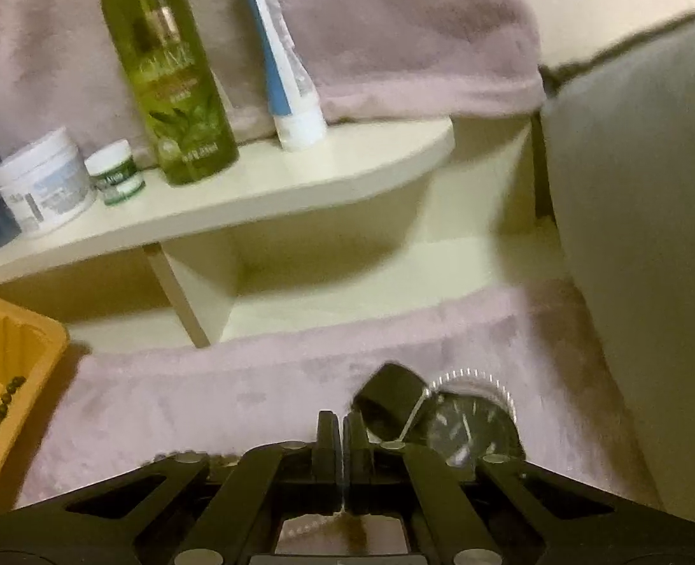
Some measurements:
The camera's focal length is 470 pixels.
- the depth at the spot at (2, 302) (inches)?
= 10.8
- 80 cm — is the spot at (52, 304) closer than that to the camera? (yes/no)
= yes
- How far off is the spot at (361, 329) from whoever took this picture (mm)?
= 273
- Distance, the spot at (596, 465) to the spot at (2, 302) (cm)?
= 37.4
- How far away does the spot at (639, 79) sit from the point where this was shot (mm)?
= 159
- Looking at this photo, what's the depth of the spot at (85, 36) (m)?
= 0.246
